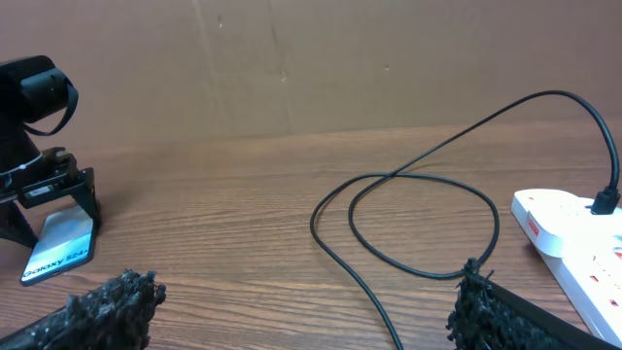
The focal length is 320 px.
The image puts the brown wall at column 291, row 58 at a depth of 582mm.
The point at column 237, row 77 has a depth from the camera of 614mm.
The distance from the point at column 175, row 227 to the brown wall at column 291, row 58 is 357mm.
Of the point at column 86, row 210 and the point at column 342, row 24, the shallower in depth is the point at column 86, row 210.
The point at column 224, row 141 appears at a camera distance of 672mm.
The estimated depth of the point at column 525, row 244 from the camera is 322mm.
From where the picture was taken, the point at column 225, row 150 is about 630mm away.
